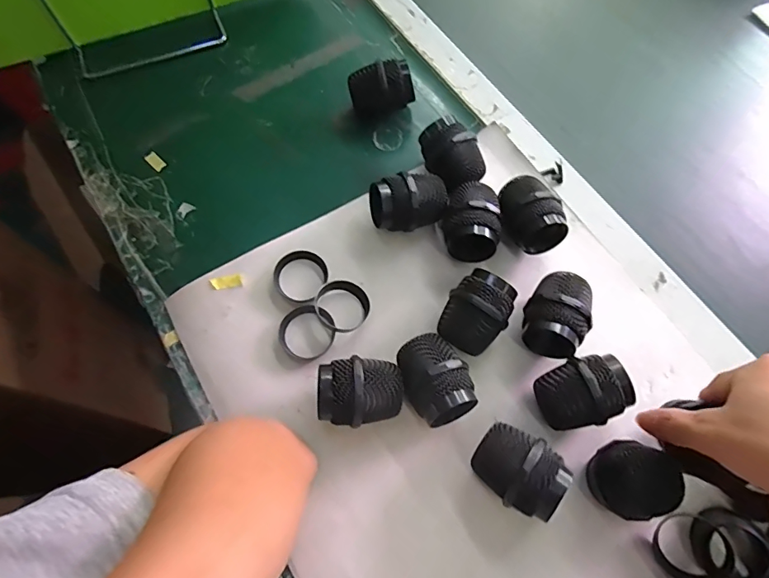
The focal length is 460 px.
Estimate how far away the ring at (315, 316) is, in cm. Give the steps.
Endpoints: (277, 333), (335, 333)
Real size ≈ 4.6 cm
Size in pixels = 335 - 277 = 58 px
Distance from the camera = focal length * real size / size in pixels = 460 * 4.6 / 58 = 36.5 cm
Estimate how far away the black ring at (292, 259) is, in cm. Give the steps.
Endpoints: (273, 277), (328, 277)
Real size ≈ 4.6 cm
Size in pixels = 328 - 273 = 55 px
Distance from the camera = focal length * real size / size in pixels = 460 * 4.6 / 55 = 38.5 cm
